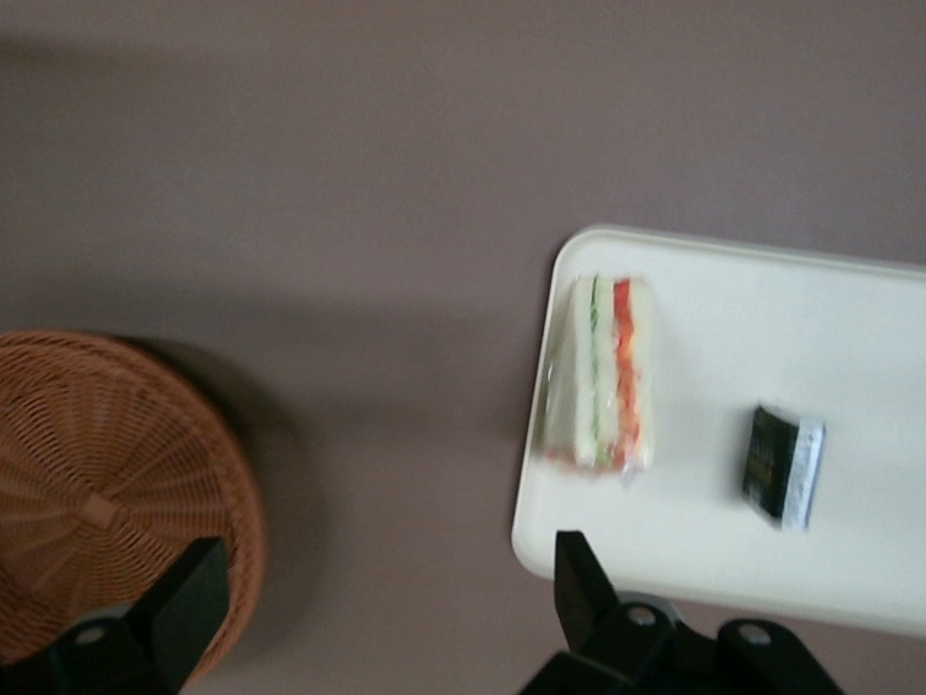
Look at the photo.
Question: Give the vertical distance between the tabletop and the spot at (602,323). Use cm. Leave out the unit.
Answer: 2

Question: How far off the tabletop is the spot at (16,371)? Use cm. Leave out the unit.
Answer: 3

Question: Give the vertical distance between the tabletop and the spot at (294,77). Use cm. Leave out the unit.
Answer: 0

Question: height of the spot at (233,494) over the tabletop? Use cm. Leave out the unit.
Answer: 6

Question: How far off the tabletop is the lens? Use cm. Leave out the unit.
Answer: 42

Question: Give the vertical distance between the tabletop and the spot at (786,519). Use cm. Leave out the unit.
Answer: 6

